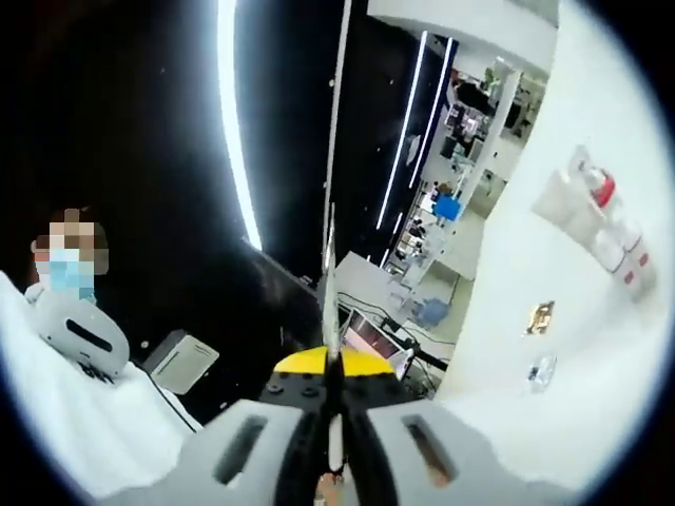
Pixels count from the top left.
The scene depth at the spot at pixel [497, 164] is 1.68 metres.
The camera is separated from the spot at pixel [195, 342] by 2.13 metres.
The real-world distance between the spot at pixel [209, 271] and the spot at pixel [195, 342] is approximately 0.91 metres.
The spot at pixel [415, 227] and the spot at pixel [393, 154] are 2.05 metres apart.
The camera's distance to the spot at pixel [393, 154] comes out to 4.45 metres.
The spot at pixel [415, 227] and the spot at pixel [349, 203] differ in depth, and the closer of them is the spot at pixel [349, 203].
